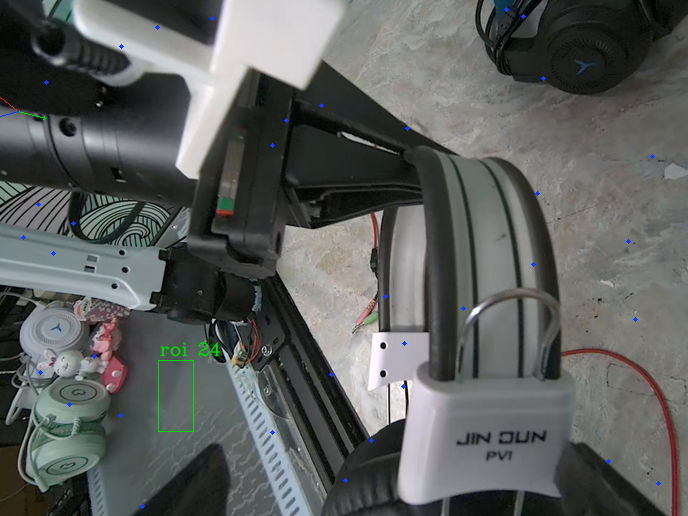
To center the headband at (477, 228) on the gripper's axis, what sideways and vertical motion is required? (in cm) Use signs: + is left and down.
(-2.4, -4.9)
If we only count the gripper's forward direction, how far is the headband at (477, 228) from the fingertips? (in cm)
2.8
